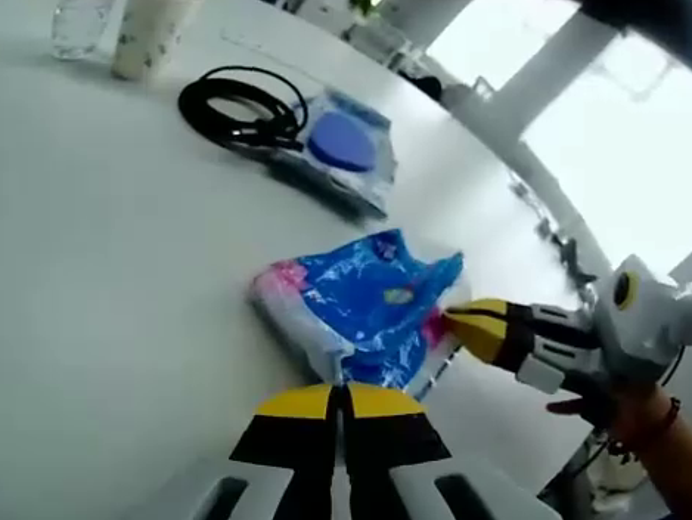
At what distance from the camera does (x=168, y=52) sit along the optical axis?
0.19 meters

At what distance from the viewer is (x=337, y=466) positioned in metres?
0.13

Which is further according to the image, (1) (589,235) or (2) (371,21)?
(2) (371,21)

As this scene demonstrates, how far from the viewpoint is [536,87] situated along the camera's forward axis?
2201 millimetres

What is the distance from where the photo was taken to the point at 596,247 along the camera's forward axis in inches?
66.20

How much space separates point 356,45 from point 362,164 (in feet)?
10.53

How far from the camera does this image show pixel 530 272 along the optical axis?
1.648 feet

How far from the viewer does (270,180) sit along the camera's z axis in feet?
0.71

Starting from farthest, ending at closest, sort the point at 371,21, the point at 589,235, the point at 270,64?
1. the point at 371,21
2. the point at 589,235
3. the point at 270,64

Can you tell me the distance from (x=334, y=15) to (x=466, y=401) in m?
3.33

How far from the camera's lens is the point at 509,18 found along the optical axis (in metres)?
2.47

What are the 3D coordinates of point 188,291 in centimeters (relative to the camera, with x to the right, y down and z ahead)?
(-7.4, 1.5, 13.4)

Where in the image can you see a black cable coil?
(244, 110)

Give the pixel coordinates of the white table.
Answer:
[49,272]

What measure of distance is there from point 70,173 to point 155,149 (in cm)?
6.2

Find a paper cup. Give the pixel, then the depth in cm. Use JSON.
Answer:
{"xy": [152, 28], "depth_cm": 15.3}

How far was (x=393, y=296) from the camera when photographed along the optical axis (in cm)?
17.7

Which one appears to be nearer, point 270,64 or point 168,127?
point 168,127

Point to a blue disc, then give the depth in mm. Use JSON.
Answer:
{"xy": [344, 141], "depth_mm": 300}

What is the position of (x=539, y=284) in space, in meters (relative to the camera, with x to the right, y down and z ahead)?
(0.362, 0.048, 0.506)

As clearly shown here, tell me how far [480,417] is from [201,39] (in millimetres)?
509
